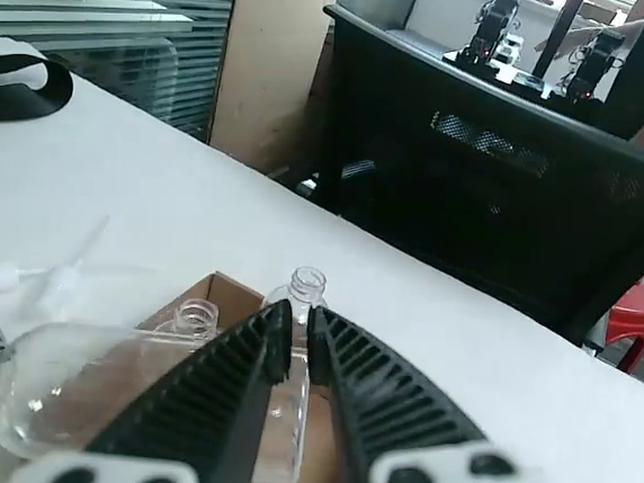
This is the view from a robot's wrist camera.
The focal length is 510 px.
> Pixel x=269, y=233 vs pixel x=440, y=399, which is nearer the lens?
Pixel x=440, y=399.
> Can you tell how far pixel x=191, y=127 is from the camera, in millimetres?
1153 millimeters.
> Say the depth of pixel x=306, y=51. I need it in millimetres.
1256 millimeters.
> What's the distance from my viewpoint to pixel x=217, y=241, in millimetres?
461 millimeters.
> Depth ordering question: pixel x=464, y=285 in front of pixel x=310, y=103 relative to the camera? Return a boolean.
True
